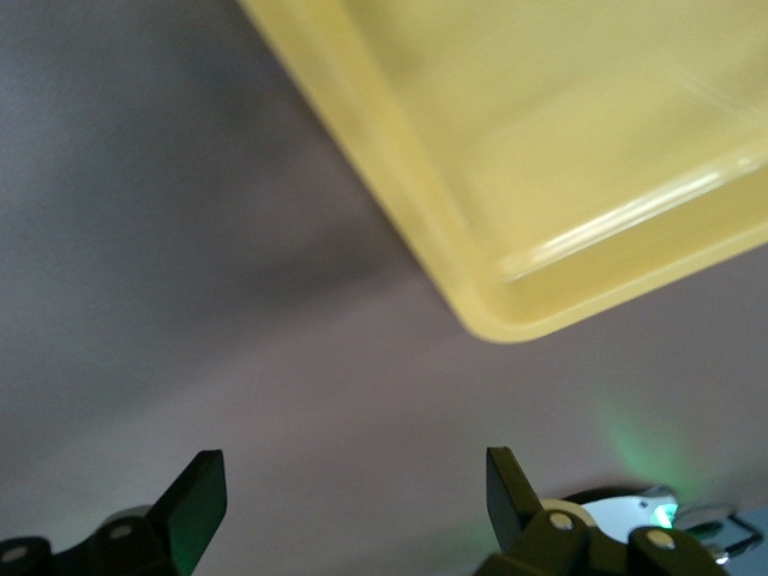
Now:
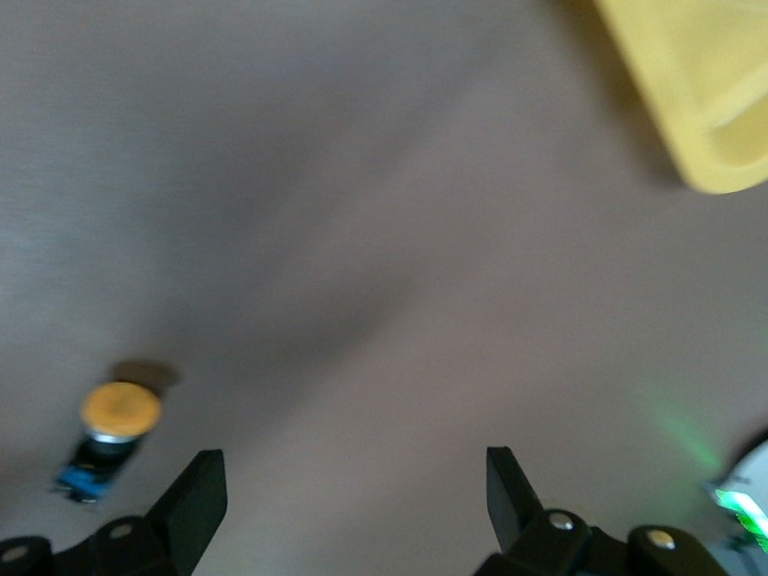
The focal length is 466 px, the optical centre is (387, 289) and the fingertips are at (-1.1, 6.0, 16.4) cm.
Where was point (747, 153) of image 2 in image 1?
[520, 315]
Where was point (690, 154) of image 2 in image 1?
[464, 309]
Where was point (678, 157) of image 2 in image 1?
[457, 312]
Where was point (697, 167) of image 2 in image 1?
[473, 319]
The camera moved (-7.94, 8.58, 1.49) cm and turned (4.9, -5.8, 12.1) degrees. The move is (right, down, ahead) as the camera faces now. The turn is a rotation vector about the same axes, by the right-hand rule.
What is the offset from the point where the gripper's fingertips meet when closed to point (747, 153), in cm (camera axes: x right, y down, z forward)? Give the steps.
In image 1: (520, 315)
Lens distortion: small
With the camera's turn undone = (520, 315) rotated by (-4.9, 5.8, -12.1) degrees = (580, 322)
Parallax in y = 322 - 153 = 169 px
Pixels from centre = 322 - 289 = 33 px
Depth = (focal length * move down - pixels from centre * move ahead) / parallax = (466 * 8.58 - 33 * 1.49) / 169 = (3998.28 - 49.17) / 169 = 3949.11 / 169 = 23.4 cm
Right of the camera ~ 18.3 cm
Down from the camera ~ -7.0 cm
From the fingertips = (right, down, depth) - fingertips = (18.3, -7.0, 23.4) - (-1.1, 6.0, 16.4) = (19.4, -13.0, 7.0) cm
Would the fingertips close on that exact spot? no
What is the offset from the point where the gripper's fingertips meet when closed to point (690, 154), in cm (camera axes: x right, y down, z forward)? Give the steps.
In image 1: (464, 309)
Lens distortion: small
With the camera's turn undone = (464, 309) rotated by (-4.9, 5.8, -12.1) degrees = (521, 328)
Parallax in y = 328 - 154 = 174 px
Pixels from centre = 328 - 289 = 39 px
Depth = (focal length * move down - pixels from centre * move ahead) / parallax = (466 * 8.58 - 39 * 1.49) / 174 = (3998.28 - 58.11) / 174 = 3940.17 / 174 = 22.6 cm
Right of the camera ~ 14.9 cm
Down from the camera ~ -6.7 cm
From the fingertips = (right, down, depth) - fingertips = (14.9, -6.7, 22.6) - (-1.1, 6.0, 16.4) = (16.0, -12.7, 6.2) cm
Would the fingertips close on that exact spot? no
